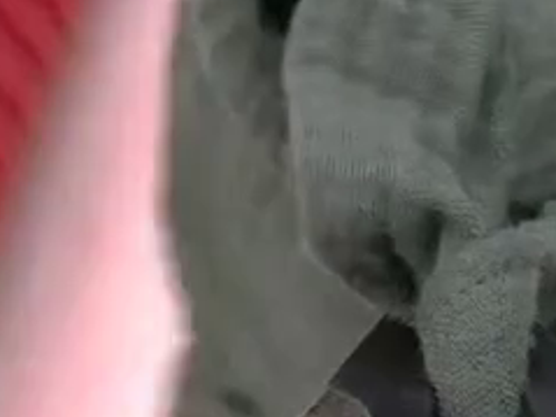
Prompt: Can you tell me whether the surface at (36, 341) or the surface at (471, 406) is closer to the camera?
Response: surface at (471, 406)

Prompt: Is it the case that the surface at (133, 29) lies farther from the camera than the surface at (157, 373)? Write 1 for yes and 0 for no.
Response: 1

Prompt: how far away is the surface at (317, 152) from the camera in this shot
In m, please.
Response: 0.091

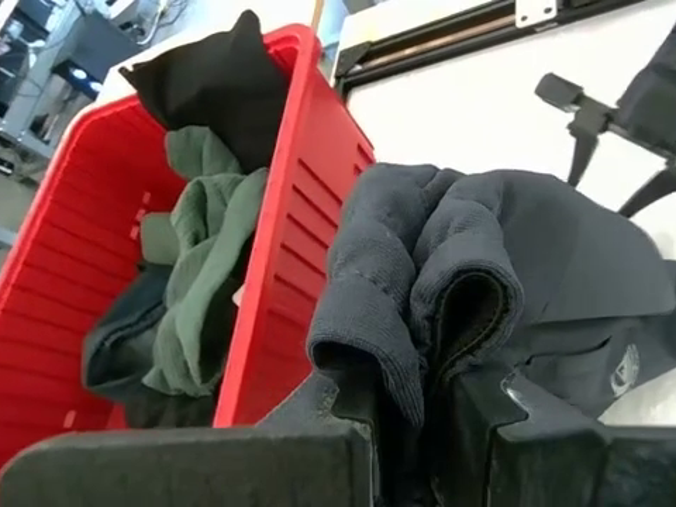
Prompt: Can you tell me whether the surface at (380, 24) or the surface at (476, 265) is closer to the camera?
Response: surface at (476, 265)

Prompt: Is it the case that the surface at (34, 48) lies farther from the camera than the surface at (54, 351)? Write 1 for yes and 0 for no.
Response: 1

Prompt: how far away is the surface at (414, 72) from the camera in this shot
In m, please.
Response: 0.720

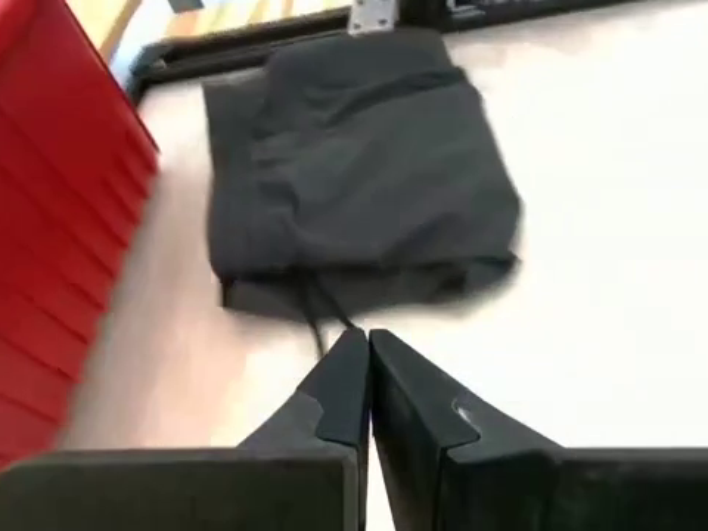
Prompt: Can you tell me whether the surface at (189, 322) or the surface at (676, 291) is closer to the camera?
Response: surface at (676, 291)

Prompt: Is it the case that the surface at (601, 239) lies farther from the camera than the surface at (161, 291)? Write 1 for yes and 0 for no.
Response: 0

Prompt: how far away is the surface at (623, 195) from the camera in this shot
In m, please.
Response: 0.374

